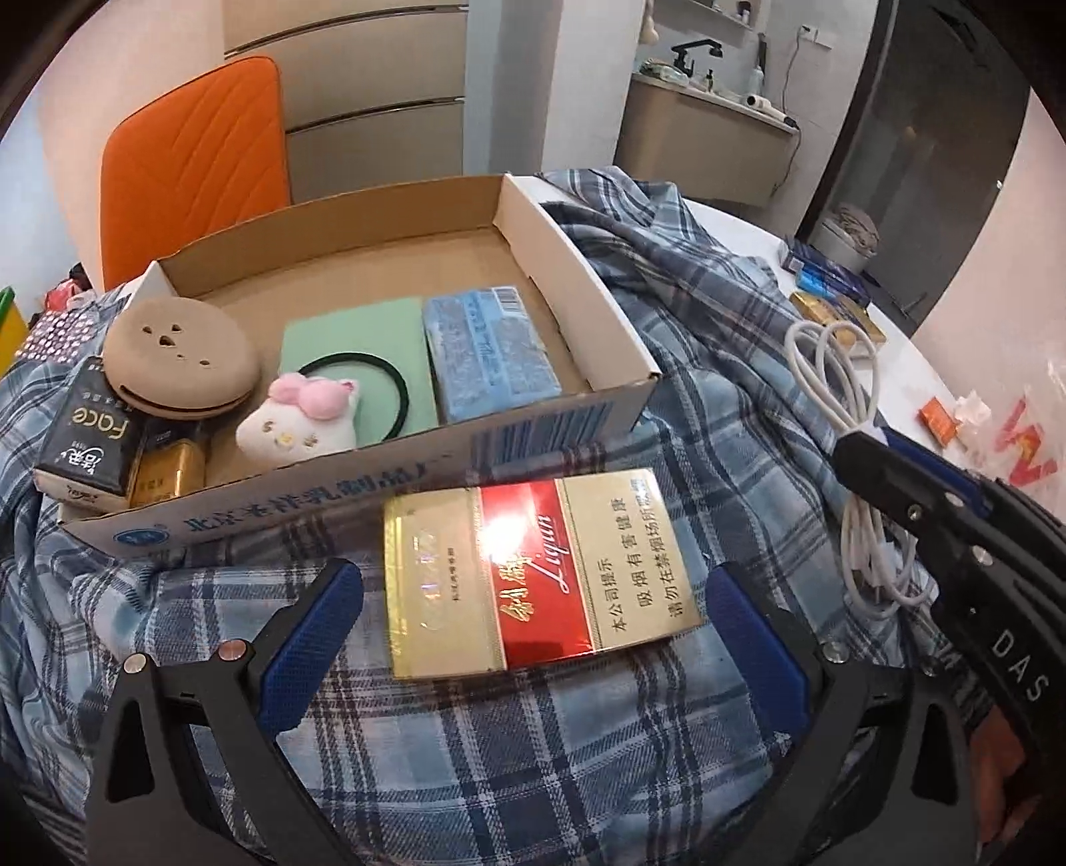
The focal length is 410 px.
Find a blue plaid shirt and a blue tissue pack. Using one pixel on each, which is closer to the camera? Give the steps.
Blue plaid shirt: pixel (520, 753), depth ≈ 9.7 cm
Blue tissue pack: pixel (487, 360), depth ≈ 14.7 cm
Depths: 9.7 < 14.7
Answer: blue plaid shirt
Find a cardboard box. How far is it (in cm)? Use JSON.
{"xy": [567, 252], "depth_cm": 17.3}
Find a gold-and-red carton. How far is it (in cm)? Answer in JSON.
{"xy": [533, 580], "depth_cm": 10.7}
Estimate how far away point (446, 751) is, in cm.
9.5
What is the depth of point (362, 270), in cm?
20.8
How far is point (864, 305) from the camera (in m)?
0.271
